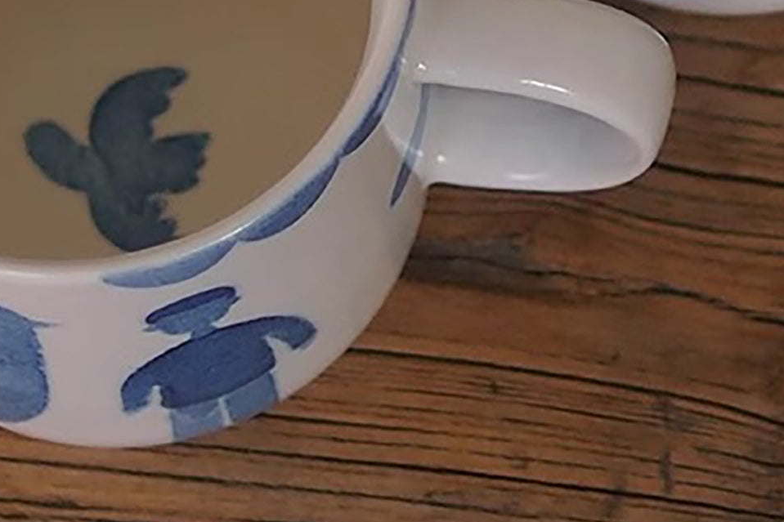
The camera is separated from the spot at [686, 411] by 20 inches.
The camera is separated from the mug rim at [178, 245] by 17 inches.
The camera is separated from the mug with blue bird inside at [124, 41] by 21 inches.
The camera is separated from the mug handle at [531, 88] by 18 inches.
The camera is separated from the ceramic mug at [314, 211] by 18 inches.
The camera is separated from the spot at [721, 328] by 20 inches.
